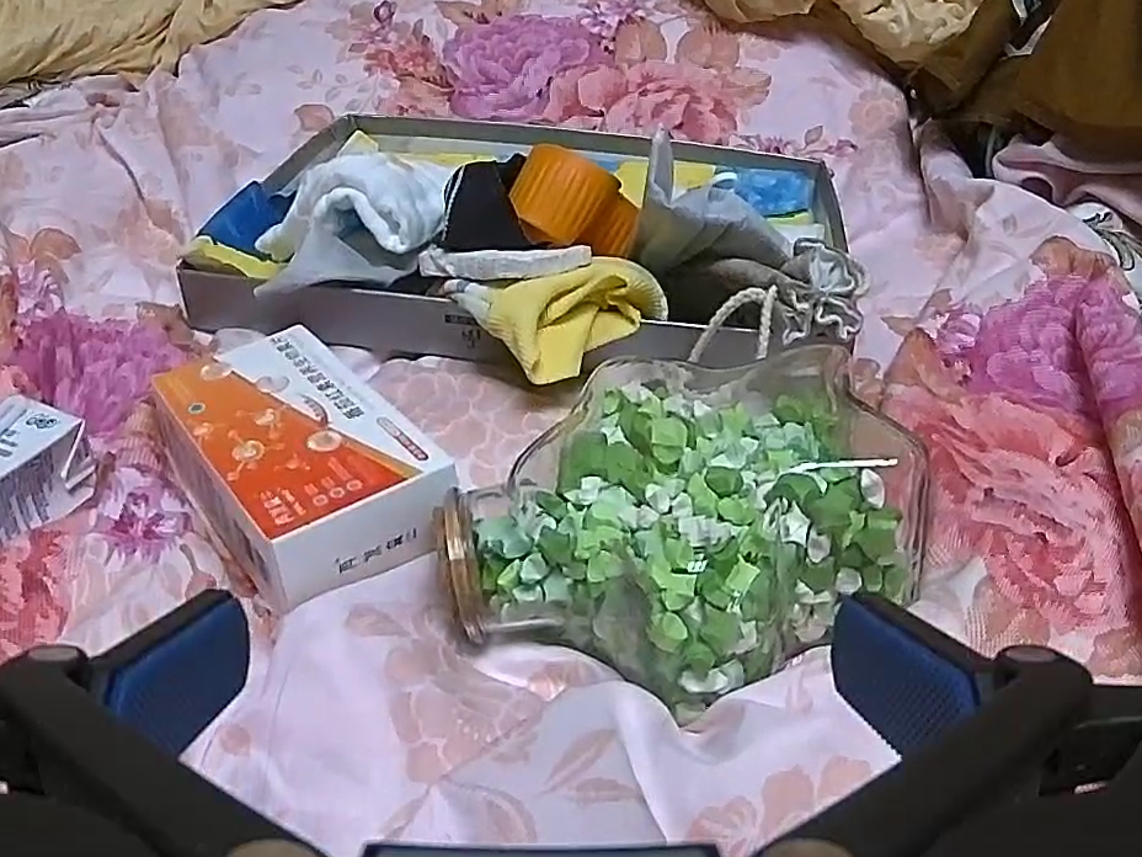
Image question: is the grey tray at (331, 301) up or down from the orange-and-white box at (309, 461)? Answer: up
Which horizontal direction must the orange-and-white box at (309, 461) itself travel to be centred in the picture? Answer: right
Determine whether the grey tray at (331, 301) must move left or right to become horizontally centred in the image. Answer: right
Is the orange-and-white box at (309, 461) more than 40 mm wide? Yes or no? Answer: yes
